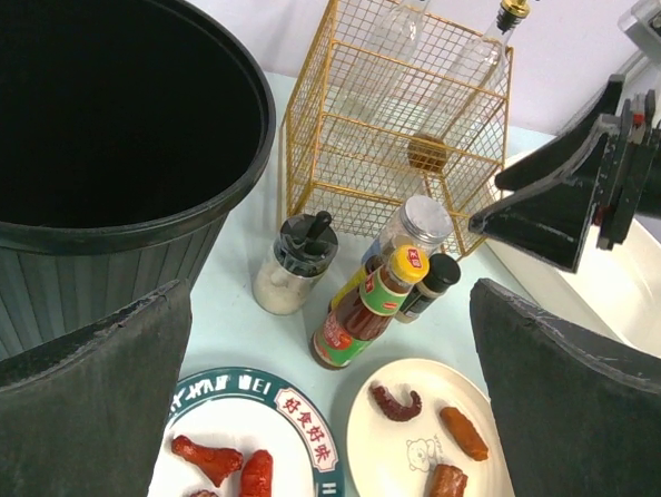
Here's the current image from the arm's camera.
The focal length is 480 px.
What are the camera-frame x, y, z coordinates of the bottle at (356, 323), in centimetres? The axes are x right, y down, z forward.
[2.0, 8.9, 45.7]
